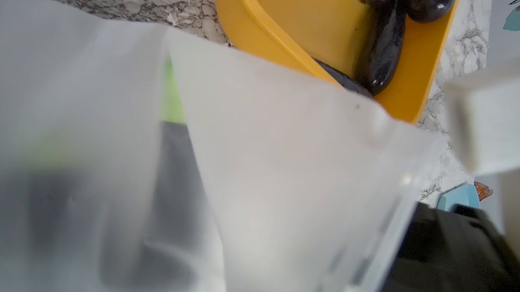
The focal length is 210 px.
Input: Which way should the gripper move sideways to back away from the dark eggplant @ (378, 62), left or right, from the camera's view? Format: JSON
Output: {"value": "left"}
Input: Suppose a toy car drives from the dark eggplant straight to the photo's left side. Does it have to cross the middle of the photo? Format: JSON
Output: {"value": "yes"}
